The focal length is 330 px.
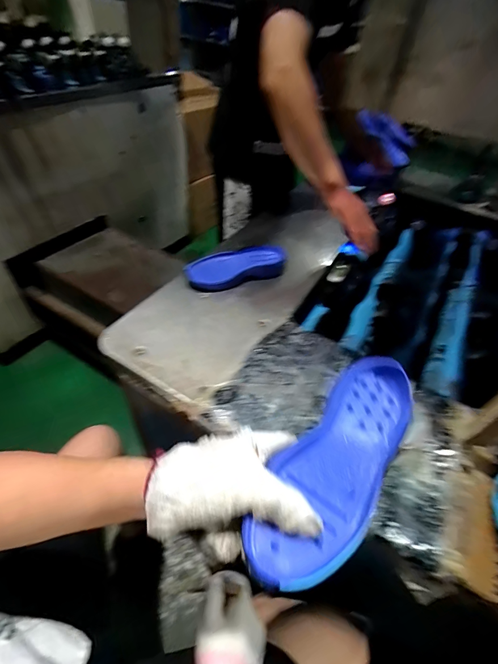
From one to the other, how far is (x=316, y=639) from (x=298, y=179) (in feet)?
3.220

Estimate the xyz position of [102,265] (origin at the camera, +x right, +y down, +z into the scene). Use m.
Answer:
(-0.480, -0.218, 1.065)

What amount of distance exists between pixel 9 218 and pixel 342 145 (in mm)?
1036

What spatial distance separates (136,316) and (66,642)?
0.398 metres

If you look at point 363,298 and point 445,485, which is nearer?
point 445,485

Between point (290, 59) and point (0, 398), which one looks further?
point (0, 398)

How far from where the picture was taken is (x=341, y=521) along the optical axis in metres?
0.253

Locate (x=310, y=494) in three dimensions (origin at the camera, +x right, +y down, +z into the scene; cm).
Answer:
(4.9, 12.9, 26.0)

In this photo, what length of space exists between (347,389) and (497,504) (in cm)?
23.2

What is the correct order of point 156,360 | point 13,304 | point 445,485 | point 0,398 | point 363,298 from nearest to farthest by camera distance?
1. point 445,485
2. point 156,360
3. point 363,298
4. point 13,304
5. point 0,398

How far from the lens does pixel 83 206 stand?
1.152 m

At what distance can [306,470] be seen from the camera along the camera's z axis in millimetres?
265

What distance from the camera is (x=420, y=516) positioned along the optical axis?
0.366 m

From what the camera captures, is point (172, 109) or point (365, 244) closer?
point (365, 244)

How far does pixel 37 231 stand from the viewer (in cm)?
103.6

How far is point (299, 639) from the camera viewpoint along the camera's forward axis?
16.54 inches

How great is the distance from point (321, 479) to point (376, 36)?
36.4 cm

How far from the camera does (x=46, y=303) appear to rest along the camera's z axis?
1.040 meters

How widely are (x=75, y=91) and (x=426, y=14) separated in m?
1.103

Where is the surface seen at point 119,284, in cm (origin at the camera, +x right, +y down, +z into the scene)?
(-40.0, -14.8, 100.8)

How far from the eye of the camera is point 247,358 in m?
0.501

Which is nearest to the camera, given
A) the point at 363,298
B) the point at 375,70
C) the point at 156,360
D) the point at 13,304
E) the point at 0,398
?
the point at 375,70

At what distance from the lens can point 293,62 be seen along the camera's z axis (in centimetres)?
51.6
